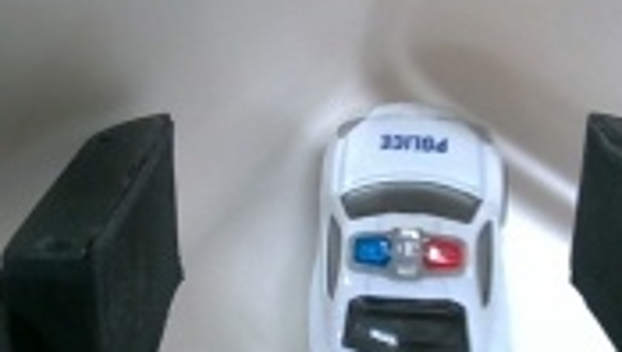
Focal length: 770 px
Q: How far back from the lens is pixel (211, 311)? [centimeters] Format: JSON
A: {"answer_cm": 18.2}
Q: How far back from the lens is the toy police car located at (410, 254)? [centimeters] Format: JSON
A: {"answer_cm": 15.0}
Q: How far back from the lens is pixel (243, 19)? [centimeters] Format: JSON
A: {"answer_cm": 11.1}
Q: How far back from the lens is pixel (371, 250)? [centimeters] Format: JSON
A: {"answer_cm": 15.1}
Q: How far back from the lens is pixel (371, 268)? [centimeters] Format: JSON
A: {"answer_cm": 15.0}
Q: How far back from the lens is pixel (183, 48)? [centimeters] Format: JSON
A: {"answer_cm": 9.7}
